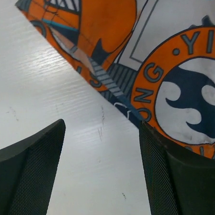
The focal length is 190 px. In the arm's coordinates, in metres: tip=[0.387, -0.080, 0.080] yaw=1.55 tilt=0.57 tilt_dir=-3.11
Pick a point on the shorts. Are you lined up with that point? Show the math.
Shorts: at (185, 81)
Going straight down, the gripper lands at: (109, 98)
Gap right in the picture ≈ 0.078 m
Gap up in the picture ≈ 0.021 m
Picture right, in the arm's axes = (cos(yaw), sin(yaw)) = (cos(1.55), sin(1.55)) = (0.021, 1.000)
Picture up, in the arm's axes = (-sin(yaw), cos(yaw)) = (-1.000, 0.021)
Move = gap right × picture right + gap up × picture up = 0.078 × (0.021, 1.000) + 0.021 × (-1.000, 0.021) = (-0.019, 0.078) m
Target = tip + move = (0.387, -0.080) + (-0.019, 0.078) = (0.368, -0.002) m
Distance to move = √((-0.019)² + 0.078²) = 0.080 m
Lined up (within 0.02 m)? 0.080 ≥ 0.02, so no
